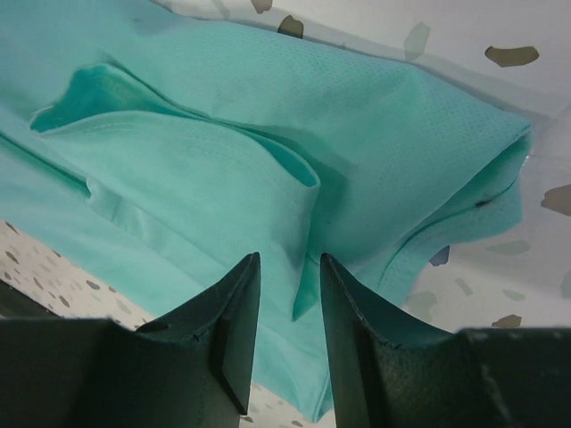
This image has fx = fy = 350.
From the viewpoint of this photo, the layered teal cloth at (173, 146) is 15.9 cm away.
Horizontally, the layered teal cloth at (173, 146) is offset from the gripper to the left.
